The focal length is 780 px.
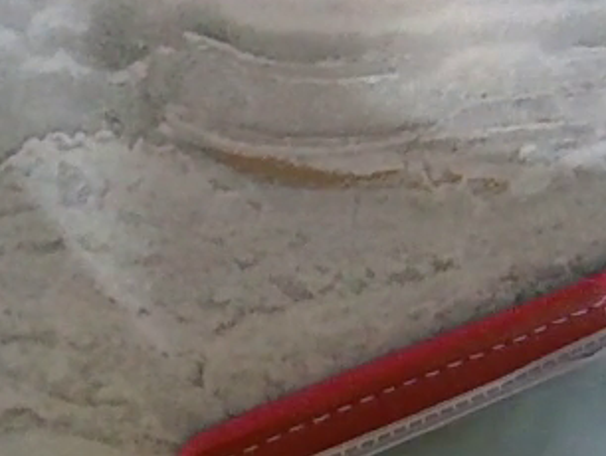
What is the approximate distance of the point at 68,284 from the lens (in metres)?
0.08

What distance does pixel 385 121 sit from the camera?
0.290 ft

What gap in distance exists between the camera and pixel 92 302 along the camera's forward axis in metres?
0.08

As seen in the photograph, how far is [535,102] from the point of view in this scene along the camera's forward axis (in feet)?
0.31

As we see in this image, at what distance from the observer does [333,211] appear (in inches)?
3.51

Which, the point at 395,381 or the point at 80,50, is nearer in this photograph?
the point at 80,50

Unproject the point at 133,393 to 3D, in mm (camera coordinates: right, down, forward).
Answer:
(-19, 18, 85)

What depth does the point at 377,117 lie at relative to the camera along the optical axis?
88mm

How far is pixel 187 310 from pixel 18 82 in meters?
0.03

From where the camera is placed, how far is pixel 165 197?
0.266 feet

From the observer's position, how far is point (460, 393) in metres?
0.10

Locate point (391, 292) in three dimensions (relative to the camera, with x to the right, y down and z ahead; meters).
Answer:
(0.010, 0.008, 0.095)

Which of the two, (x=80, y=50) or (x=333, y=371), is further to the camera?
(x=333, y=371)

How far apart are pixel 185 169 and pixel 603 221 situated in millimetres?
57

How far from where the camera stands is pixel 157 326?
0.09 meters

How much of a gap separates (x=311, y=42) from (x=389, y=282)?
3.0 cm

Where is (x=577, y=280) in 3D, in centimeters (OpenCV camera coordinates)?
(3.6, 0.7, 10.5)

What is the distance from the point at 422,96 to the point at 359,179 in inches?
0.47

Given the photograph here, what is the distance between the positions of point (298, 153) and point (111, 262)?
23 mm
